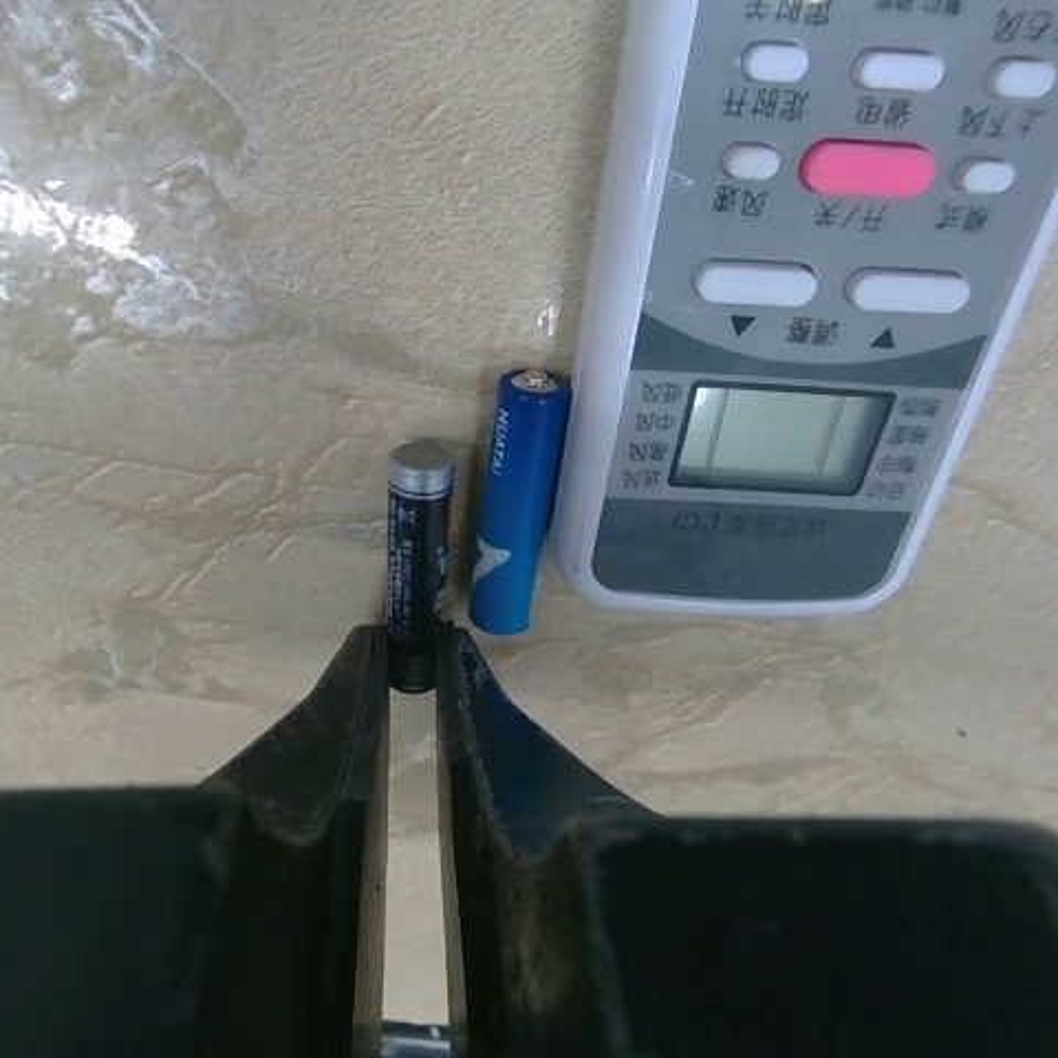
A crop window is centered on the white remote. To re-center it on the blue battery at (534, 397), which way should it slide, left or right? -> left
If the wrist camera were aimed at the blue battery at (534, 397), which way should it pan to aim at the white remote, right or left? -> right
